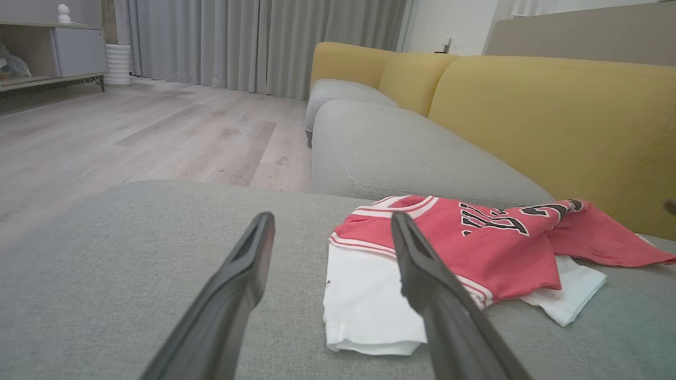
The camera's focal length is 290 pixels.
Along the camera's depth axis, how much farther is the spot at <544, 334> than the spot at <208, 330>? Reply in plain English.
In this image, the spot at <544, 334> is behind the spot at <208, 330> by roughly 175 mm.
How far away from the viewer does the garment at <488, 242> sit? Reply in plain English. It may not be in the frame, in which case answer "NOT_FOUND".
The z-distance from the camera to the garment at <488, 242> is 291 mm.
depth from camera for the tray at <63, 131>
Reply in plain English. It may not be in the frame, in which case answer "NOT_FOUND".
NOT_FOUND
Is a yellow backrest in the frame? True or false?
true
